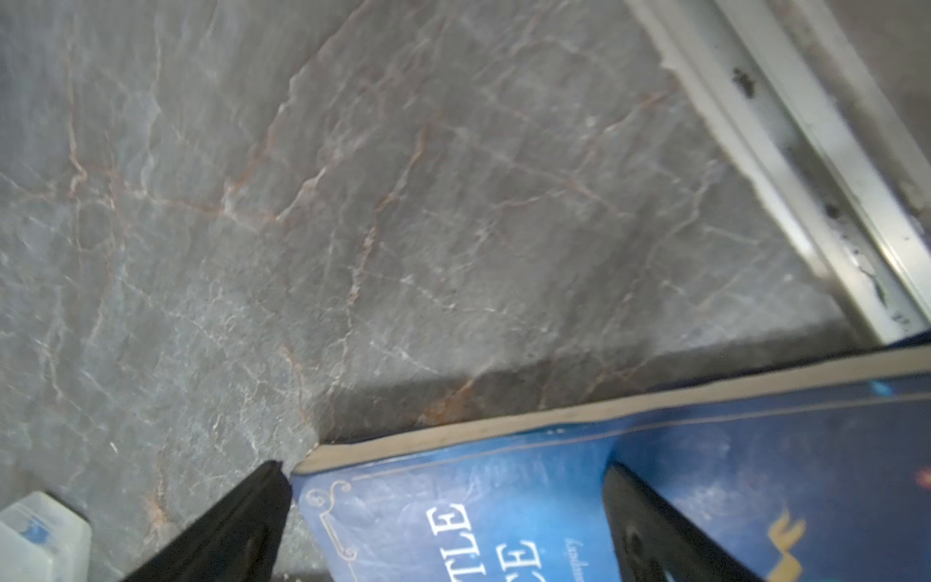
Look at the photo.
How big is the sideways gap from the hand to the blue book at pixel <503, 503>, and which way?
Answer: Right: 18 millimetres.
